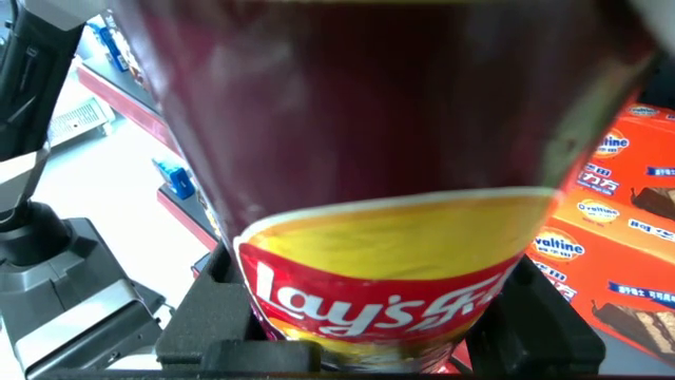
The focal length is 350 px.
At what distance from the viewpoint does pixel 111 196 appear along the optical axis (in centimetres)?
188.0

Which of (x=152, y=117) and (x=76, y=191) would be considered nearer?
(x=152, y=117)

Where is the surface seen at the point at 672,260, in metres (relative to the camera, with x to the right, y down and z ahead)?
(0.187, 0.039, 0.190)

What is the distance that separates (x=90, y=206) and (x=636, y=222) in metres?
2.23

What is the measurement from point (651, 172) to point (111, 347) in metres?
0.62

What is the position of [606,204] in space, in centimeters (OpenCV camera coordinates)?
(17.6, 1.0, 22.2)

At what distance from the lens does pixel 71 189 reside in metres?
1.95

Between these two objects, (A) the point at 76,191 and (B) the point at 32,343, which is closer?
(B) the point at 32,343

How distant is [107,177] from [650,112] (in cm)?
233.6

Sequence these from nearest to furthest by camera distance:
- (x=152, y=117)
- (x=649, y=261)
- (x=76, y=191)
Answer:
(x=649, y=261) < (x=152, y=117) < (x=76, y=191)

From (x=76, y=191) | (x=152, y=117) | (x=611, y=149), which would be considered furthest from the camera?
(x=76, y=191)

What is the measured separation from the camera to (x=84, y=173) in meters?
2.04

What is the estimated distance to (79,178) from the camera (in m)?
2.01

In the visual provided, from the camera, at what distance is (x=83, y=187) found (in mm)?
1956

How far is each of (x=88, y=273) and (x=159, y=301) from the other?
933 mm

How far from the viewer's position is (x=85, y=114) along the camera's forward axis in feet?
6.73

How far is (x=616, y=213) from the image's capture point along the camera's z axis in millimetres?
216

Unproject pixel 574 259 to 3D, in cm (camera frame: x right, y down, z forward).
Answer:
(16.3, 4.8, 23.4)

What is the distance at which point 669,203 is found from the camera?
0.32m

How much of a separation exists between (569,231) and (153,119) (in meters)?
0.63

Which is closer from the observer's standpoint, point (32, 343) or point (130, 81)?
point (32, 343)

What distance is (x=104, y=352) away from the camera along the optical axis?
0.42m

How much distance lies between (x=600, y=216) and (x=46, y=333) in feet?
1.89
